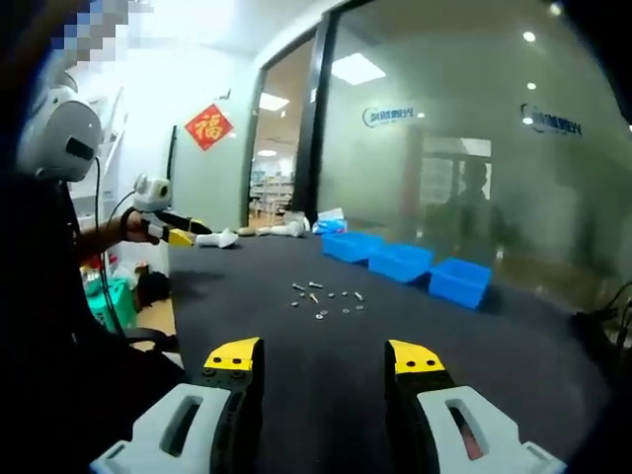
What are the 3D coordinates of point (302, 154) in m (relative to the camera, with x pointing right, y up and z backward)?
(-0.123, 0.472, -1.034)

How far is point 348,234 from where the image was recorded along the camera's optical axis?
0.679 metres

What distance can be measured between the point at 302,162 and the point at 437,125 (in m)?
0.699

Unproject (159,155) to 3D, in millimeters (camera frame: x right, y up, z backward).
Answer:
(-1372, 727, -1201)

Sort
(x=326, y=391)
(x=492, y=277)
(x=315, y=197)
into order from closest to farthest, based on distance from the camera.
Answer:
1. (x=326, y=391)
2. (x=492, y=277)
3. (x=315, y=197)

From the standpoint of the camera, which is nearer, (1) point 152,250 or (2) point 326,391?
(2) point 326,391

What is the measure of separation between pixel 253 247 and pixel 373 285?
379 millimetres

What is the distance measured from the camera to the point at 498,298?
0.347m

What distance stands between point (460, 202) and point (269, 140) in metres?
1.525

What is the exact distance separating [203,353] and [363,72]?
113.3 cm

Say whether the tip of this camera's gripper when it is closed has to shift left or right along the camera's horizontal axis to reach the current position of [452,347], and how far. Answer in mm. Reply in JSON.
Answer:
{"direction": "right", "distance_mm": 156}

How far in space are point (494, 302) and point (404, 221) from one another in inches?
17.76

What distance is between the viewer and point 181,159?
1.334m

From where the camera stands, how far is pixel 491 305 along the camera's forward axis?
1.044ft

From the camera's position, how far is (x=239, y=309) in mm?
279

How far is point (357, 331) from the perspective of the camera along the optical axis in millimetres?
258

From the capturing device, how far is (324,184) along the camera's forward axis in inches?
40.27

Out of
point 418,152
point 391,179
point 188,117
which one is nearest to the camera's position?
point 418,152

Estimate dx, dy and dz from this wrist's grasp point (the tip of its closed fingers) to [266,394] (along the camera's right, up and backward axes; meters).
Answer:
(-0.064, -0.079, -0.017)

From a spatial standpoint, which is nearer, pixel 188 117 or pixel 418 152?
pixel 418 152

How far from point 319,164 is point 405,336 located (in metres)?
0.961

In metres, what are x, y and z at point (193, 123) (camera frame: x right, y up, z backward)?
(-1.128, 1.018, -1.294)

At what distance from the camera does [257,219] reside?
6.115 ft

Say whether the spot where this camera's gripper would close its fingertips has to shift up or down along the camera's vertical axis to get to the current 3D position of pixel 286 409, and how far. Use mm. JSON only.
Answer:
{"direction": "down", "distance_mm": 83}

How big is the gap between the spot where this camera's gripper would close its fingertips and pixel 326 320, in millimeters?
160

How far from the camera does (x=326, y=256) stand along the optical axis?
0.586 meters

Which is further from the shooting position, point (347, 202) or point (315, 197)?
point (315, 197)
